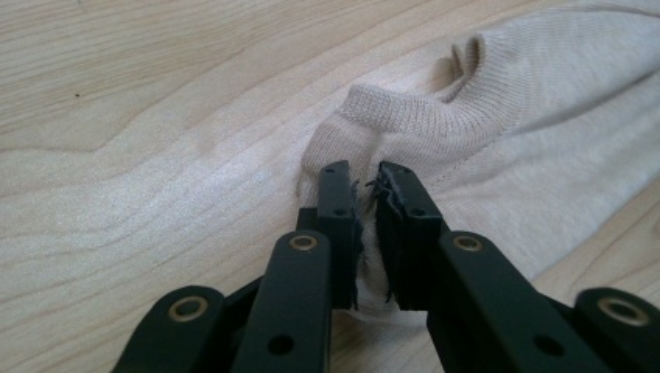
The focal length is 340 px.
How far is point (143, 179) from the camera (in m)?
0.10
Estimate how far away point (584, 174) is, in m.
0.11
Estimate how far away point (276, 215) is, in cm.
10.8
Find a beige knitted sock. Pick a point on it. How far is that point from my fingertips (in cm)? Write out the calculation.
Where the fingertips would meet: pixel (360, 192), depth ≈ 11.2 cm
Beige knitted sock: pixel (528, 145), depth ≈ 10.9 cm
Forward = object depth - fingertip depth = 10.9 - 11.2 = -0.3 cm
Right of the fingertips ≈ 5.5 cm
Down from the fingertips ≈ -1.5 cm
Total distance = √(forward² + right² + down²) = √((-0.3)² + 5.5² + (-1.5)²) = 5.7 cm
